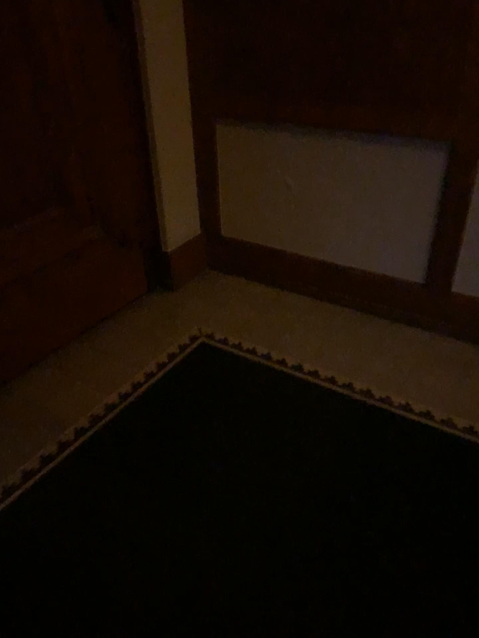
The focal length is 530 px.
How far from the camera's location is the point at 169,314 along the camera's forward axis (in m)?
2.74

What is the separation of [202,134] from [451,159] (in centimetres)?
125

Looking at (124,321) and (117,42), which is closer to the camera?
(117,42)

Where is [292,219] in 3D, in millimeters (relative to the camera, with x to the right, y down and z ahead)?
(274, -477, 2713)

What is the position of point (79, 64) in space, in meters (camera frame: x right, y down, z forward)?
(-0.63, -0.99, 2.12)

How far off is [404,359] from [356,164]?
2.95 feet

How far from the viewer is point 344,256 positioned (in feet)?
8.64

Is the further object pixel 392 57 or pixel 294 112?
pixel 294 112

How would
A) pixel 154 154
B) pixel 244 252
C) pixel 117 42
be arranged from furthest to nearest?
pixel 244 252
pixel 154 154
pixel 117 42

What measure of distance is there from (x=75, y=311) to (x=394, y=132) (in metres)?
1.61

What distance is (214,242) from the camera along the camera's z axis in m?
3.03

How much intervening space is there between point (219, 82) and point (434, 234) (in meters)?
1.24

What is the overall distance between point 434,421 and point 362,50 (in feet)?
4.88

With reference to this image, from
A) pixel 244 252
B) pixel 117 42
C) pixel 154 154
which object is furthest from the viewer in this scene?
pixel 244 252

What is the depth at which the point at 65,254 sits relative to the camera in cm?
232

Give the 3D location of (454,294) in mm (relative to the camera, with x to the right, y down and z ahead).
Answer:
(974, -81, 2389)

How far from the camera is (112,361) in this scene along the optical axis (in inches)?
94.4

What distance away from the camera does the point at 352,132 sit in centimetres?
230

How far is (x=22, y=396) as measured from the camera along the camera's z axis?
87.0 inches

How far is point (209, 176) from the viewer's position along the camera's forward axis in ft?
9.39

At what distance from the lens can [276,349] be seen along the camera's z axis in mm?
2455

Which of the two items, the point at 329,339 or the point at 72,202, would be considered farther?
the point at 329,339

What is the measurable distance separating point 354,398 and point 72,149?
1.55 meters
